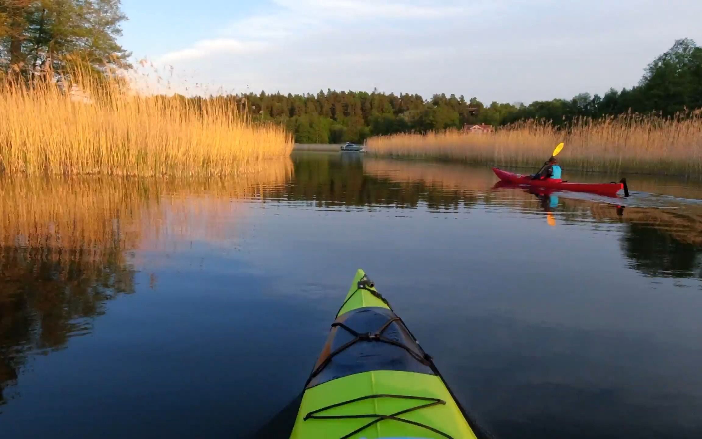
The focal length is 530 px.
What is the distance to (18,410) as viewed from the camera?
101 inches

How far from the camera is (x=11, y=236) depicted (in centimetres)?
605

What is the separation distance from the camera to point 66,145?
11344 mm

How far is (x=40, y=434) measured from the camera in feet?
7.81

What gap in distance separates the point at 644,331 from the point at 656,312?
487 mm

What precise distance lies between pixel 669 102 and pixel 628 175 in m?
21.9

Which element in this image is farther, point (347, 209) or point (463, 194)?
point (463, 194)

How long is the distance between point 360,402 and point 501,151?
22.9 m

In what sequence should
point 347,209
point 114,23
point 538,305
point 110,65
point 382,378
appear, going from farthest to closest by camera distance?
point 114,23
point 110,65
point 347,209
point 538,305
point 382,378

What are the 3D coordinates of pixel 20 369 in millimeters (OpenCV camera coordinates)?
(-1812, 821, 2930)

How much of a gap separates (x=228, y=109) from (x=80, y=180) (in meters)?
4.82

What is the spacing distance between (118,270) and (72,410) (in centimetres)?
250

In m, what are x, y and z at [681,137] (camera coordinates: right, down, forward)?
(10.22, -2.55, 16.52)

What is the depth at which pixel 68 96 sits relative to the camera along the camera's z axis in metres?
11.1

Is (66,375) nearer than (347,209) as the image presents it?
Yes

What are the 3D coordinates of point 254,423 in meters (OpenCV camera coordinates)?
(-0.45, 0.96, 2.52)

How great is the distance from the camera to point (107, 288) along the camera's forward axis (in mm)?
4387

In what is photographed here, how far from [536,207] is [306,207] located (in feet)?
14.3

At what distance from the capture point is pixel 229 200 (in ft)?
31.4

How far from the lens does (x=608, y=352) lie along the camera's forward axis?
3424 mm

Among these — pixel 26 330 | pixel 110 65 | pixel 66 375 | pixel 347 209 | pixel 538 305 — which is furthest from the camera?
pixel 110 65

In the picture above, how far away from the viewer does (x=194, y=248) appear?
19.3ft
